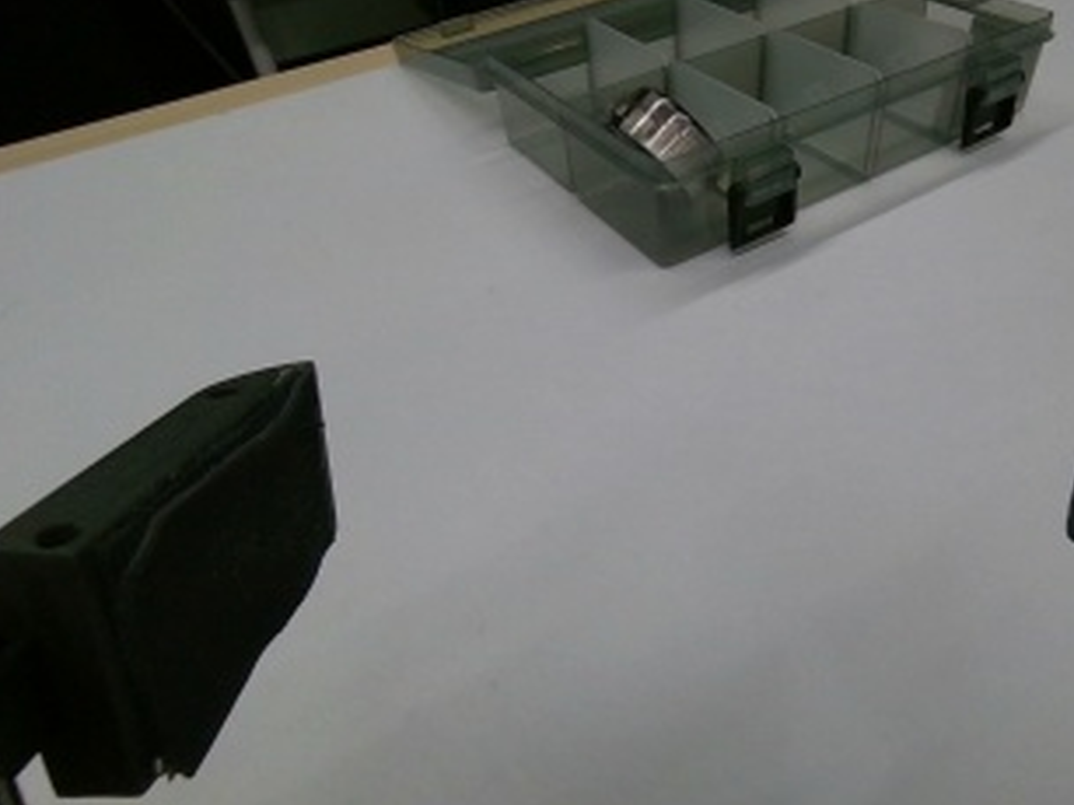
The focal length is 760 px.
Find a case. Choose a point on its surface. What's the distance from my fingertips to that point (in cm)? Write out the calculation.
Where the fingertips would meet: at (715, 402), depth ≈ 11.2 cm
Case: at (834, 71), depth ≈ 28.4 cm
Ahead = object depth - fingertip depth = 28.4 - 11.2 = 17.2 cm
Right of the fingertips ≈ 6.0 cm
Down from the fingertips ≈ -12.1 cm
Straight-line distance = √(ahead² + right² + down²) = √(17.2² + 6.0² + (-12.1)²) = 21.9 cm
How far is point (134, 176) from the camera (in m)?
0.339
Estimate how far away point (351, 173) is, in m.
0.330
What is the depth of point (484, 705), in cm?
15.5
